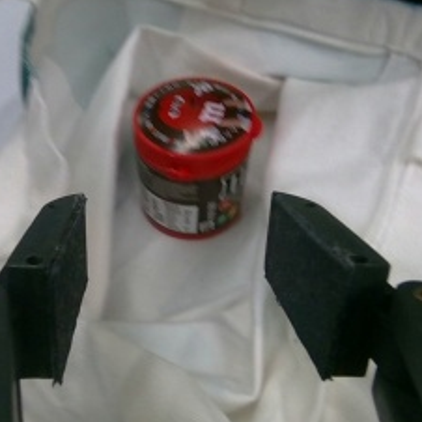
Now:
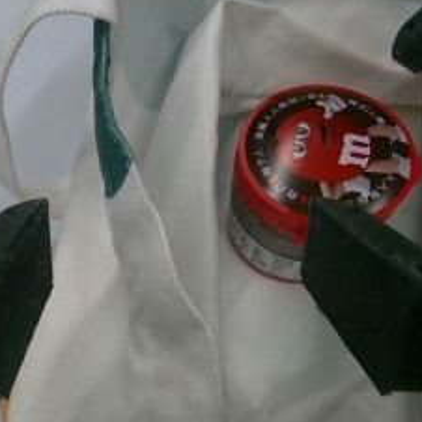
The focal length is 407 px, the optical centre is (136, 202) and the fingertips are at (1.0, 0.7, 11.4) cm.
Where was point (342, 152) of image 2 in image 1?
[202, 112]
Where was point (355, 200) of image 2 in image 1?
[208, 142]
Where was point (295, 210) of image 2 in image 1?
[166, 148]
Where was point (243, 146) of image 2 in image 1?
[137, 111]
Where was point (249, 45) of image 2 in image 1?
[162, 63]
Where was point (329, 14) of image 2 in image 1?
[218, 41]
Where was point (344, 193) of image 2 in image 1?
[201, 137]
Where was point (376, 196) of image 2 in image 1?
[224, 141]
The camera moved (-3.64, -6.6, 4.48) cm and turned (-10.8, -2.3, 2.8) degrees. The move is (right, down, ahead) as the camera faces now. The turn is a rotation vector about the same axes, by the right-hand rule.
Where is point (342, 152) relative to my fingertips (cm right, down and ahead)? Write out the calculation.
Match in image 1: (202, 112)
Lens distortion: small
With the camera's turn undone = (202, 112) rotated by (10.8, 2.3, -2.8) degrees = (217, 22)
Parallax in y = 22 - 152 = -130 px
Pixels from centre = 22 - 202 = -180 px
Depth = (focal length * move down - pixels from centre * move ahead) / parallax = (407 * (-6.6) - (-180) * 4.48) / (-130) = (-2686.2 - (-806.4)) / (-130) = -1879.8 / (-130) = 14.5 cm
Right of the camera = (x - centre x) * depth / focal length = (342 - 136) * 14.5 / 407 = 7.3 cm
Down from the camera = (y - centre y) * depth / focal length = (152 - 202) * 14.5 / 407 = -1.8 cm
From the fingertips = (right, down, depth) - fingertips = (7.3, -1.8, 14.5) - (1.0, 0.7, 11.4) = (6.3, -2.5, 3.1) cm
Between the fingers? no
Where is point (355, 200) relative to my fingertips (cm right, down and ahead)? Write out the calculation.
Match in image 1: (208, 142)
Lens distortion: small
With the camera's turn undone = (208, 142) rotated by (10.8, 2.3, -2.8) degrees = (224, 55)
Parallax in y = 55 - 200 = -145 px
Pixels from centre = 55 - 202 = -147 px
Depth = (focal length * move down - pixels from centre * move ahead) / parallax = (407 * (-6.6) - (-147) * 4.48) / (-145) = (-2686.2 - (-658.56)) / (-145) = -2027.64 / (-145) = 14.0 cm
Right of the camera = (x - centre x) * depth / focal length = (355 - 136) * 14.0 / 407 = 7.5 cm
Down from the camera = (y - centre y) * depth / focal length = (200 - 202) * 14.0 / 407 = -0.1 cm
From the fingertips = (right, down, depth) - fingertips = (7.5, -0.1, 14.0) - (1.0, 0.7, 11.4) = (6.5, -0.8, 2.6) cm
Between the fingers? no
